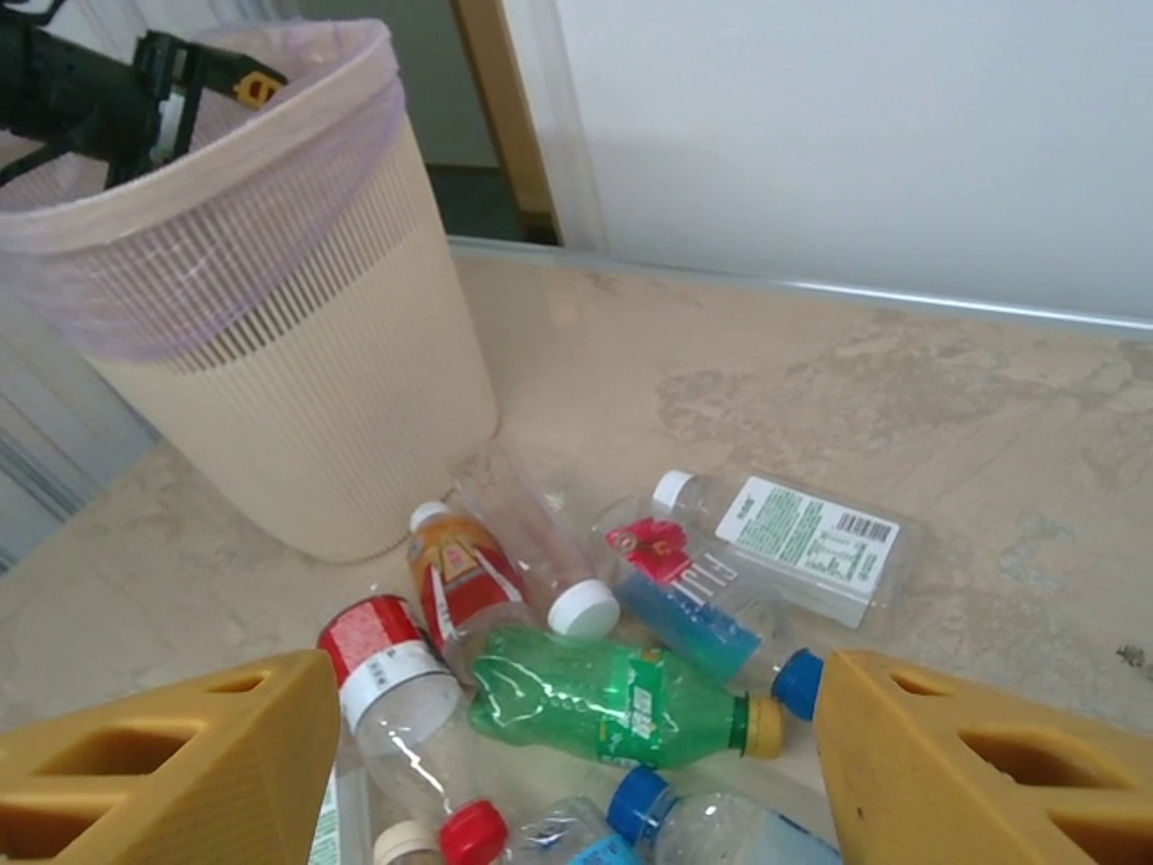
Where in the image do you see the bin, and how far from the camera (in centimetres)? (271, 343), 39 cm
How wide does the hand have to open to take the green bottle? Round it. 6 cm
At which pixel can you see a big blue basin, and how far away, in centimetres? I can't spot any big blue basin.
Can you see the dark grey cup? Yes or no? no
